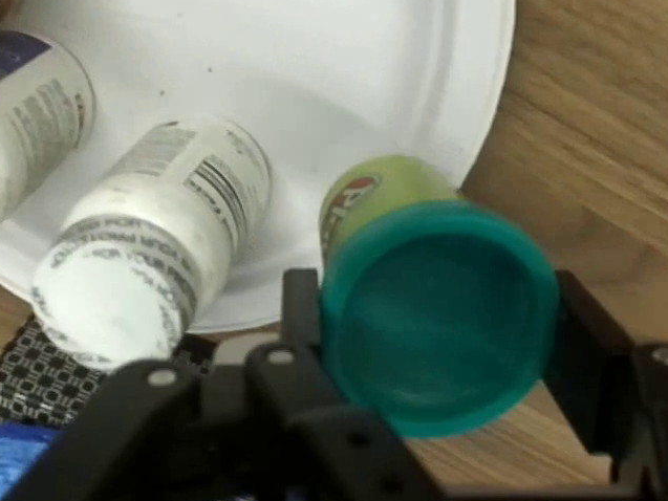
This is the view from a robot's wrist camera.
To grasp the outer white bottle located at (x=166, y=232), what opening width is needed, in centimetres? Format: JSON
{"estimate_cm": 4.3}
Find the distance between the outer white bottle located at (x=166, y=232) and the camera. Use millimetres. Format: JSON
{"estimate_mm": 194}
